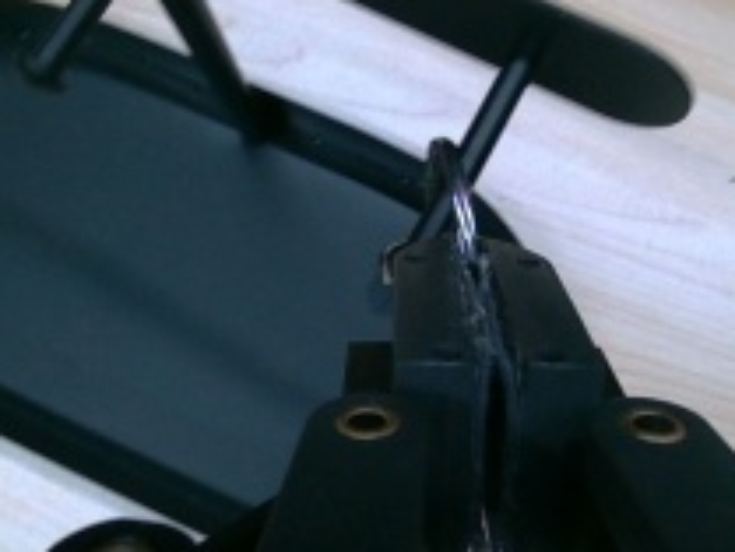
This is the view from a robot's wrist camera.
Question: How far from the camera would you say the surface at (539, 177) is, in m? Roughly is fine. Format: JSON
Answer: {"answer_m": 0.31}

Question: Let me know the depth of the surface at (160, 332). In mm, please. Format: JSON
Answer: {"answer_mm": 304}

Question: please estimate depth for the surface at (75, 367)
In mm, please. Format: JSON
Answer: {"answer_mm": 305}

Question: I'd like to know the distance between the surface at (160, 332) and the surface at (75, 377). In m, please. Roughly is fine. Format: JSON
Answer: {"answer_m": 0.04}

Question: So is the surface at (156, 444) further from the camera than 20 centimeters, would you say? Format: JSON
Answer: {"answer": true}

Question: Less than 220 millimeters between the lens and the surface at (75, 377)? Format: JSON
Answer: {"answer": false}

